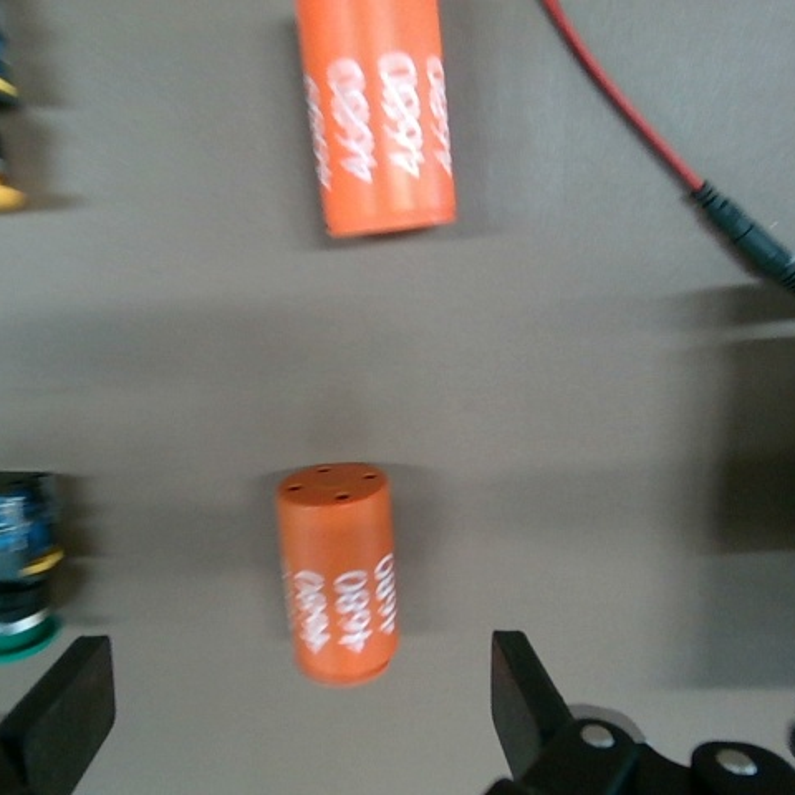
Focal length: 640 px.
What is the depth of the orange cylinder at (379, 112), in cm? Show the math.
Actual size ≈ 4.4 cm
Edges: (310, 119), (445, 106)
Apparent size = √((445 - 310)² + (119 - 106)²) = 136 px
Depth = focal length × actual size / apparent size = 640 × 4.4 / 136 = 20.7 cm
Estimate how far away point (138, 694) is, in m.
0.319
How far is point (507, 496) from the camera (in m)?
0.280
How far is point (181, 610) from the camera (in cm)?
30.5
